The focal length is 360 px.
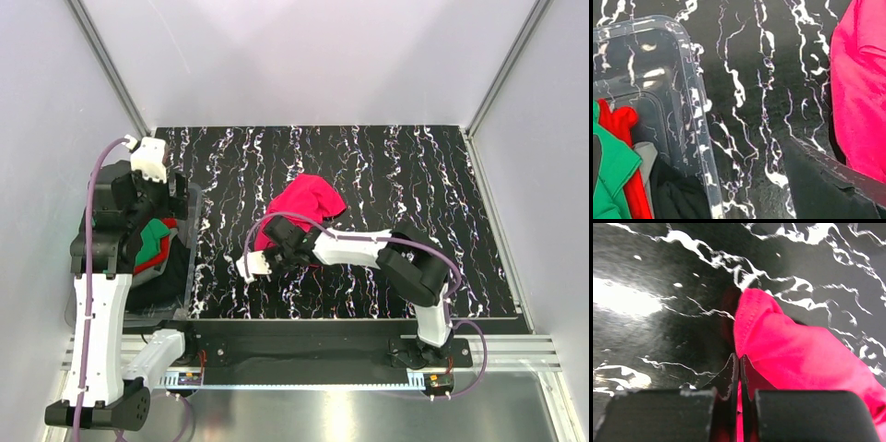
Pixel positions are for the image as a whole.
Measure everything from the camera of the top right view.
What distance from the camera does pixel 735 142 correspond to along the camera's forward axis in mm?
471

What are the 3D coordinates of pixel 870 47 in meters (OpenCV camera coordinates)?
(0.157, -0.075, 0.452)

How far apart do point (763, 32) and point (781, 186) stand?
8.19 inches

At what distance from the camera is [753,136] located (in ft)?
1.551

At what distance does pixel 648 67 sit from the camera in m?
0.494

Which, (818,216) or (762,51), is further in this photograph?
(762,51)

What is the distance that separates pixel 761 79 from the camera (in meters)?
0.491

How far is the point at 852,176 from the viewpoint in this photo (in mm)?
106

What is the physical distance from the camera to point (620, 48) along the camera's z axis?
46.4cm

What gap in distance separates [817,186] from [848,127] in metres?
0.345

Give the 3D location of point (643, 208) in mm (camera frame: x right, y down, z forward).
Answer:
(-97, 99, 356)

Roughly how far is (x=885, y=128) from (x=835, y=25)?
6.33 inches

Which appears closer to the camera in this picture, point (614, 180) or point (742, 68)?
point (614, 180)

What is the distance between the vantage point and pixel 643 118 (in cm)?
47.6

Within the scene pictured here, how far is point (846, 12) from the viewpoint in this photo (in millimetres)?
498

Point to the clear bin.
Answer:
(676, 43)

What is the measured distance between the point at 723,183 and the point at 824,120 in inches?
5.97

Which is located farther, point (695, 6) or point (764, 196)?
point (695, 6)
